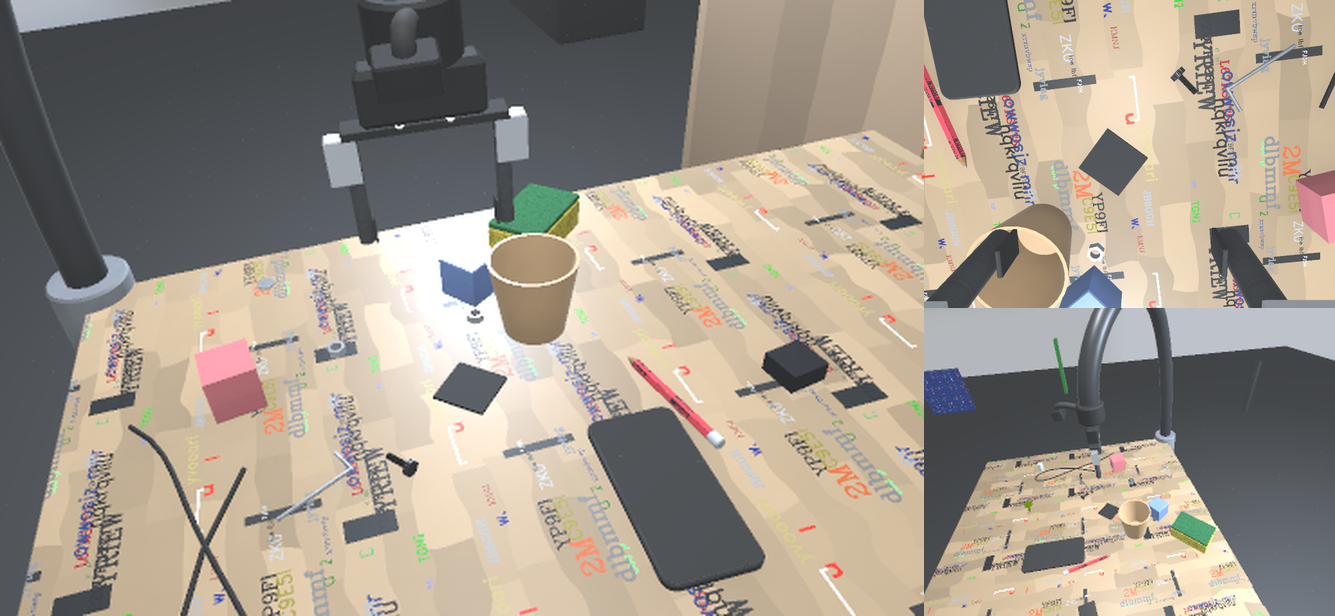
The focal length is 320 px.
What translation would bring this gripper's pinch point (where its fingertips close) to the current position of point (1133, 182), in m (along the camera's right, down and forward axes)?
(0.011, -0.011, 0.179)

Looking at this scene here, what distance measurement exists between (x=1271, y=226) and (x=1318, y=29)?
0.639 ft

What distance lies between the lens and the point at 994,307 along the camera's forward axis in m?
0.273

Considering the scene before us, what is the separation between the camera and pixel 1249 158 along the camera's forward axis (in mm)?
319

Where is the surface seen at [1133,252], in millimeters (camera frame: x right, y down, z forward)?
(4, 106, 345)

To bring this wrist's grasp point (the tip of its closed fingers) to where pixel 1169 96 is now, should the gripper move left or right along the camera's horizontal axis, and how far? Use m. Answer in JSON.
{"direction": "right", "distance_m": 0.045}

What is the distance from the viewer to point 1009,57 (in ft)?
0.964

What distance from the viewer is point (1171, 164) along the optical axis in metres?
0.322

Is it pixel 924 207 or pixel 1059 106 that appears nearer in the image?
pixel 1059 106

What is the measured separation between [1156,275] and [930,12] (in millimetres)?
338

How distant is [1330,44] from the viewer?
0.960ft

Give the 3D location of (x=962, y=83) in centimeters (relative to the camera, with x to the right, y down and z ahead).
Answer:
(-15.6, -6.6, 30.0)

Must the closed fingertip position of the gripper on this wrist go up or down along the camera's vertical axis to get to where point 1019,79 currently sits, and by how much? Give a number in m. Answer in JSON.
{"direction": "up", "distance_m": 0.109}

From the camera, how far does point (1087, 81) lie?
305 millimetres

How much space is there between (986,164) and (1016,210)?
0.057 metres

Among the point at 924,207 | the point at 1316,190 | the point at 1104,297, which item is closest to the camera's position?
the point at 1316,190

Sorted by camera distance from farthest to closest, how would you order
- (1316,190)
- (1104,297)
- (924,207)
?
(924,207) → (1104,297) → (1316,190)

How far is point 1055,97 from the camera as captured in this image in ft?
1.015

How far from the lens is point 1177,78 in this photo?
0.993ft

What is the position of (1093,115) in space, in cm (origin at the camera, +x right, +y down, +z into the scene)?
(-3.5, -3.8, 31.2)

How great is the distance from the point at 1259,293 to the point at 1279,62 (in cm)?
25.4

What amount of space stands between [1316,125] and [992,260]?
305mm

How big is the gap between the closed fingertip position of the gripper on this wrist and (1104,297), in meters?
0.200

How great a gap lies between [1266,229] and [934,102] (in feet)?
1.158

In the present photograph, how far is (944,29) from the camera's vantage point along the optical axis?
290 mm
